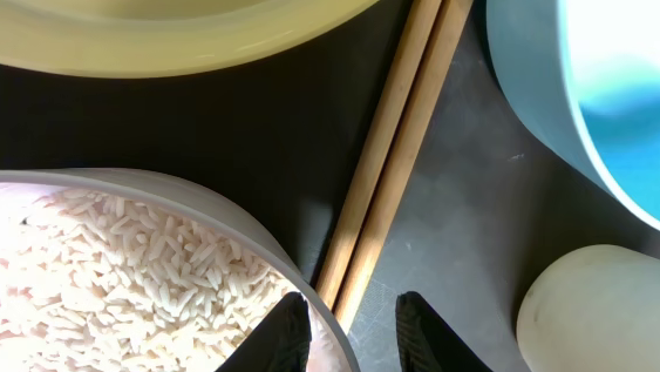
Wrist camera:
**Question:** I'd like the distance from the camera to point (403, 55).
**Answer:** 10.5 centimeters

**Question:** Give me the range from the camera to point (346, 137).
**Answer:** 11.2 centimeters

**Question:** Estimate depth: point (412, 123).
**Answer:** 11.1 centimeters

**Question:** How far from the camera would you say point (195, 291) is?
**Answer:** 11.2 centimeters

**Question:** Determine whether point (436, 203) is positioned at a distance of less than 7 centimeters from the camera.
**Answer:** nope

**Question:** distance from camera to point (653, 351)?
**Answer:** 9.1 centimeters

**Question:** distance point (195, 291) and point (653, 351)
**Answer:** 12.2 centimeters

